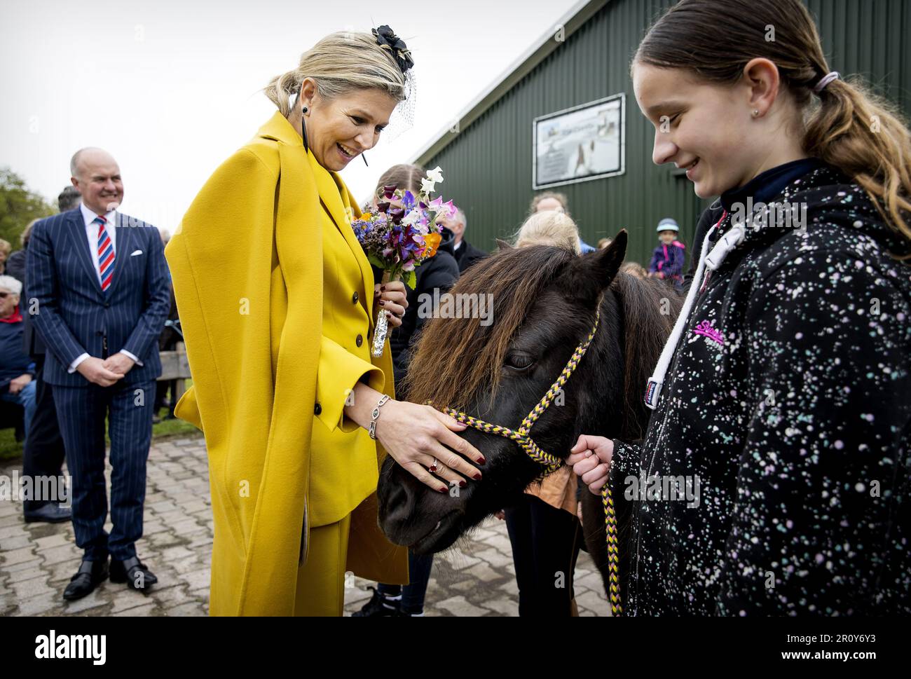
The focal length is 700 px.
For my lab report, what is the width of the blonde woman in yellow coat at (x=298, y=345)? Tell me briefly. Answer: 1.8 ft wide.
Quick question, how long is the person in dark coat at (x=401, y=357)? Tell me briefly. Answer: I'd guess 5.2 ft.
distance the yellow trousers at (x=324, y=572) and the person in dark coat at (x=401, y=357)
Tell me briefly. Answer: ~3.2 ft
